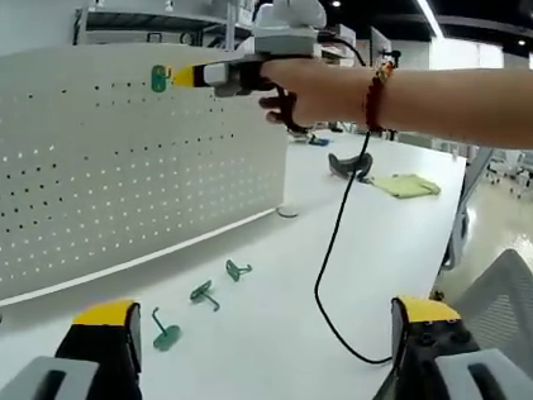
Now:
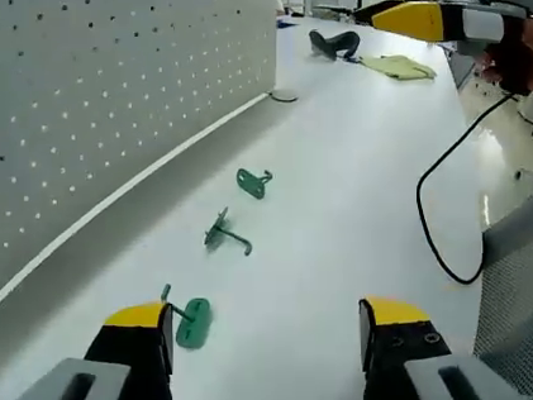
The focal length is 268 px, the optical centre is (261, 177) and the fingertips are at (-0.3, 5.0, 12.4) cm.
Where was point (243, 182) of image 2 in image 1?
[229, 269]
